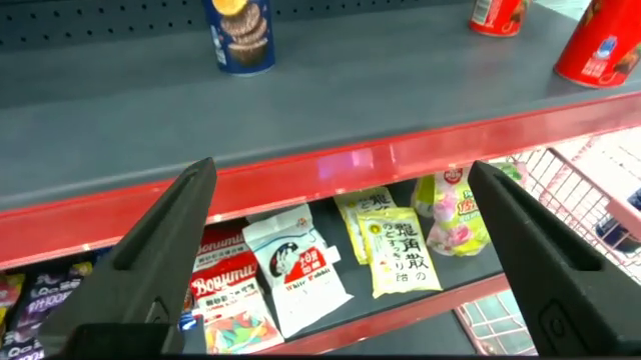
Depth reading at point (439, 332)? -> 96.6 centimeters
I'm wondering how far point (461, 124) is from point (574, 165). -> 41.1 centimeters
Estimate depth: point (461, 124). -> 29.8 centimeters
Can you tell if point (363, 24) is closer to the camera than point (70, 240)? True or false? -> false
